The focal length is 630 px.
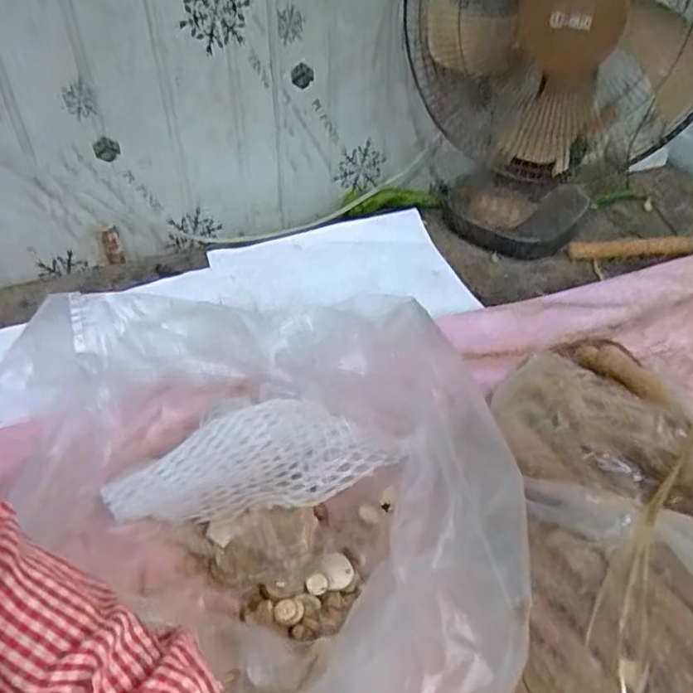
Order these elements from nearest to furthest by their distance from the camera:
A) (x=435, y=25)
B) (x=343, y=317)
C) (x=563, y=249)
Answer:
(x=343, y=317) < (x=435, y=25) < (x=563, y=249)

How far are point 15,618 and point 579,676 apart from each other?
35.9cm

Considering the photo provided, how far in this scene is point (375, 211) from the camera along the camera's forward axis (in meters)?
0.983

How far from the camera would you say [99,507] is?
0.560 meters

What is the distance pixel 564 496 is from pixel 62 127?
0.671 metres

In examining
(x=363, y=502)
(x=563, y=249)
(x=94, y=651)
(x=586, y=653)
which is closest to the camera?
(x=94, y=651)

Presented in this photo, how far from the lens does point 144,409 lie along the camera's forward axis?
0.661 metres

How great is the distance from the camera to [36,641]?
310mm

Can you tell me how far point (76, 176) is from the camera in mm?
787

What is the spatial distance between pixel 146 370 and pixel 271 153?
399 millimetres

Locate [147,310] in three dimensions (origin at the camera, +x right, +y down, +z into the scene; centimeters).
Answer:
(-19.5, -3.5, 61.6)

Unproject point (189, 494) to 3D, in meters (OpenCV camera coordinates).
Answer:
(-0.134, 0.126, 0.535)

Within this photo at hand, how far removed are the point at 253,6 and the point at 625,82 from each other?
47.6 cm

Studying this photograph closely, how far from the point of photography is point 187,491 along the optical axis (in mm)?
530

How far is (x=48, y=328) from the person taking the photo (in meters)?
0.582

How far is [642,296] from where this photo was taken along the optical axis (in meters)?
0.878

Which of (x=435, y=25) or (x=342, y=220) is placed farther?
(x=342, y=220)

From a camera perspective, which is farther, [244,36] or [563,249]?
[563,249]

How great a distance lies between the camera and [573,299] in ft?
2.868

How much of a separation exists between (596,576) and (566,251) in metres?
0.588

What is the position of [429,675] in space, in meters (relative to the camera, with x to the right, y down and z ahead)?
(0.048, 0.189, 0.360)

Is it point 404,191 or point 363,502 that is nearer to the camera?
point 363,502

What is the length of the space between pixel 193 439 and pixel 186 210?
0.448m
